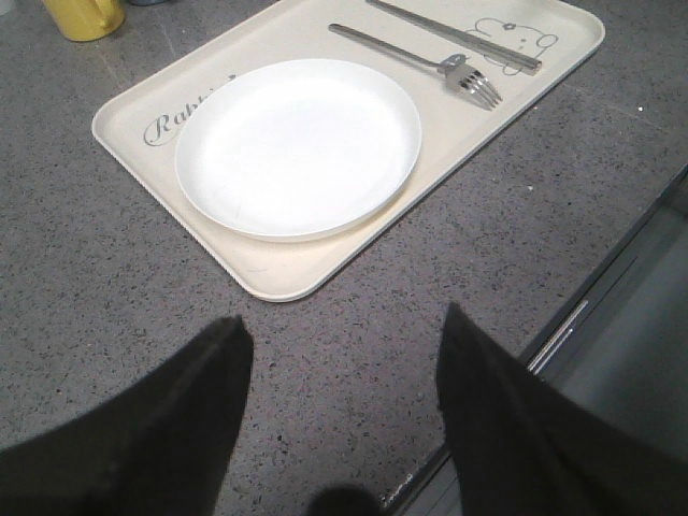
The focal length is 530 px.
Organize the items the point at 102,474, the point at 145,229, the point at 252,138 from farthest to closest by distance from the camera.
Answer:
the point at 252,138 > the point at 145,229 > the point at 102,474

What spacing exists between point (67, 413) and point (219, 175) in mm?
187

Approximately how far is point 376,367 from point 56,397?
0.625ft

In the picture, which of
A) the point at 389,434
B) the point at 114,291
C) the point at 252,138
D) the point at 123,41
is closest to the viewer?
the point at 389,434

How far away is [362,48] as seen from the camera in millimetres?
478

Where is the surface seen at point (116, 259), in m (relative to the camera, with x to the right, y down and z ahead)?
(-0.159, 0.018, 0.370)

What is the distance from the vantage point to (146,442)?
0.237ft

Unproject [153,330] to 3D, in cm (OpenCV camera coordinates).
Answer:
(-12.1, 6.1, 33.4)

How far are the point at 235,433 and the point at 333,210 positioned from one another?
264mm

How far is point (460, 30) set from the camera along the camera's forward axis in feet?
1.559

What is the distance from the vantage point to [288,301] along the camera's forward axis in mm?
336

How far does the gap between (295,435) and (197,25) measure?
0.421 metres

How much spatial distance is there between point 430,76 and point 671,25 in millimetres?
211

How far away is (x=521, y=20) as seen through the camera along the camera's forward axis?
0.474 meters

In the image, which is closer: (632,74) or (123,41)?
(632,74)

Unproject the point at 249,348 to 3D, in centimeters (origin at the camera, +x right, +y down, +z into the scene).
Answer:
(-2.1, 2.6, 11.9)

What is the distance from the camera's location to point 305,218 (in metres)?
0.367

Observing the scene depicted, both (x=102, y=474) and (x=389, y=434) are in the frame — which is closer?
(x=102, y=474)

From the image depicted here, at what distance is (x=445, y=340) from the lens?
0.120m

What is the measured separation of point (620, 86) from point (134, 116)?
15.66 inches

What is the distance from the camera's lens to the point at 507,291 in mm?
324

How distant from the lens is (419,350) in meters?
0.308
